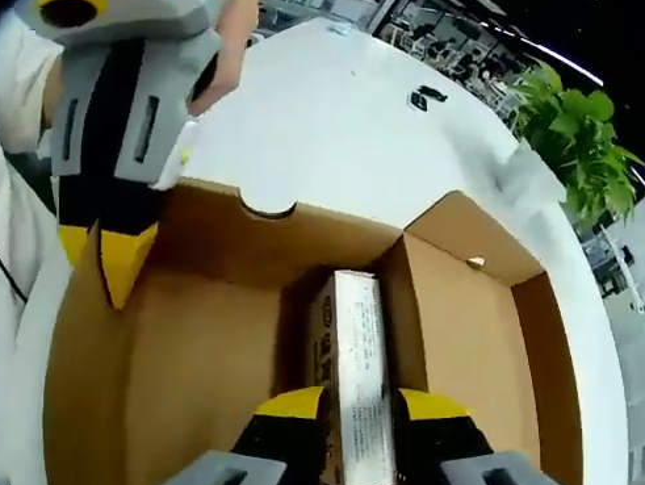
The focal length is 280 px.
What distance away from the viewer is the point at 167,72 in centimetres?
8.1

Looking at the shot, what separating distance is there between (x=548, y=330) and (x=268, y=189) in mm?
288

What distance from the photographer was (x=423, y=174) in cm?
40.2

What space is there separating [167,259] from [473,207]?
0.647 ft

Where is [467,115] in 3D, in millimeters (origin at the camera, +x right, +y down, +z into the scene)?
(518, -488, 850)

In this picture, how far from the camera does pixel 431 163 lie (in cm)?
43.8

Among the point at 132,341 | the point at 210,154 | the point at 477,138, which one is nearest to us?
the point at 132,341

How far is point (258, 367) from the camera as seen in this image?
167mm

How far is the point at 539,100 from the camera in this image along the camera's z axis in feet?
1.245

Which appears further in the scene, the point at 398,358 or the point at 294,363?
the point at 294,363

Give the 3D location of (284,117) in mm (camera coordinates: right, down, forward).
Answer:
(-54, -170, 349)

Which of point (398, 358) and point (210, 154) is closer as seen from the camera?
point (398, 358)

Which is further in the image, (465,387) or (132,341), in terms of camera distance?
(132,341)

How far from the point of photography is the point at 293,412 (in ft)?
0.265

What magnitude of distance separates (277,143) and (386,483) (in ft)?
1.070

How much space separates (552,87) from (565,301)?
45.7cm

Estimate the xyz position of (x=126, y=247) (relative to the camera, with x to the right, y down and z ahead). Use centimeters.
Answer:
(-8.6, 0.0, 9.9)

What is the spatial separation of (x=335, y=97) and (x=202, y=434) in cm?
50.3

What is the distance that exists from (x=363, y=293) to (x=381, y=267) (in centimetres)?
2.1

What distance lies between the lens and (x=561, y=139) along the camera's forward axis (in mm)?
342

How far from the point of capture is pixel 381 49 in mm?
1001

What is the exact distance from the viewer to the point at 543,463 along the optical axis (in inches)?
4.32

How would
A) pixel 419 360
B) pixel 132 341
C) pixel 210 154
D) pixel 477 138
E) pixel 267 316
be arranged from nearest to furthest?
1. pixel 419 360
2. pixel 132 341
3. pixel 267 316
4. pixel 210 154
5. pixel 477 138
